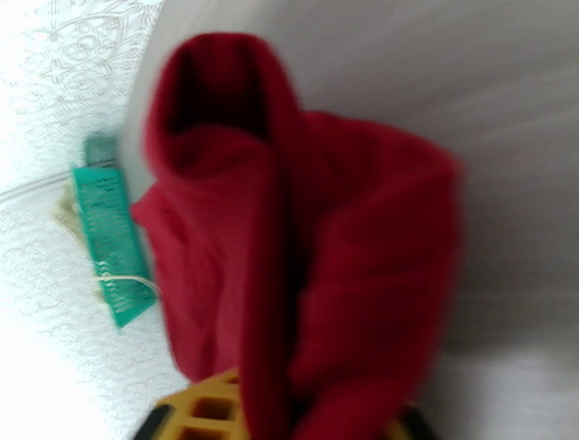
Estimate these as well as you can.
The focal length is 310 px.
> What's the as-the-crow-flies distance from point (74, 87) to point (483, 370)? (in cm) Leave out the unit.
47.9
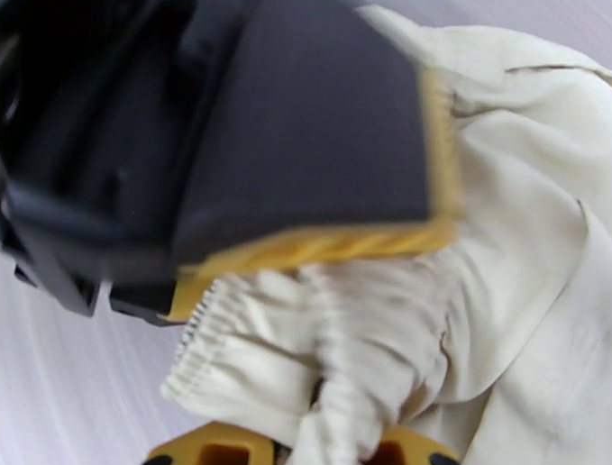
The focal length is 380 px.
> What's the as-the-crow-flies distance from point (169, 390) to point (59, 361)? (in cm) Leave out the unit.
13.8
